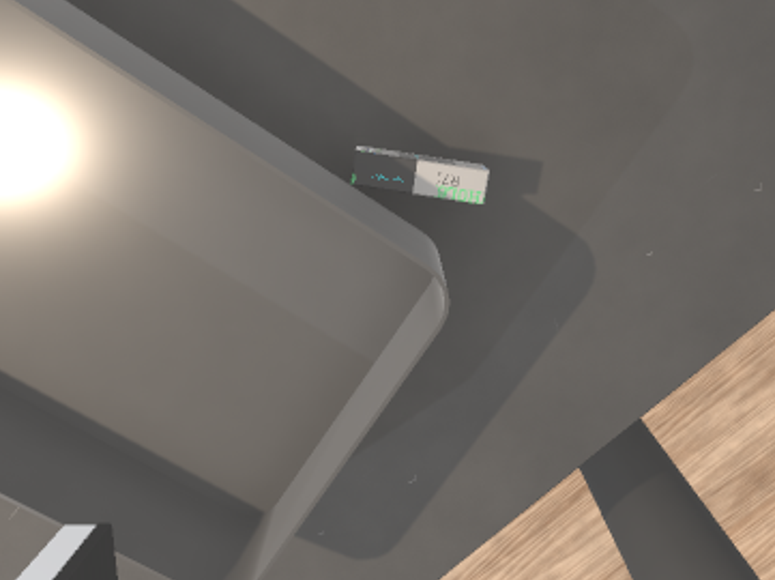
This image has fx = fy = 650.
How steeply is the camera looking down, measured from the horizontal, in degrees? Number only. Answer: 73
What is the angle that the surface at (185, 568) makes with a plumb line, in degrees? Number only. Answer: 0
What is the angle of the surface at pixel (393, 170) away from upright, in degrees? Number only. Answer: 90
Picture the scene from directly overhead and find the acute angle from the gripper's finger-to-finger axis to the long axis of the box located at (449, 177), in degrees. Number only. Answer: 9
